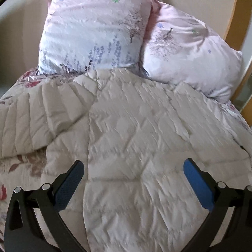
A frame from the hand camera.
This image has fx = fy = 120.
Report the depth value at pixel (157, 95).
I'd say 12.9 in.
Distance of pixel (192, 129) from the lens?
Its depth is about 10.1 in.
For this image, determine the depth of pixel (154, 227).
It's roughly 4.3 in from the lens.
Does the gap between the lens and pixel (221, 80) exceed 30 in?
Nope.
From where this photo was taken, how far away is pixel (86, 62)?
Around 13.3 in.
Is pixel (167, 223) farther from the camera than pixel (75, 131), or is it the other way around?
Pixel (75, 131) is further away.
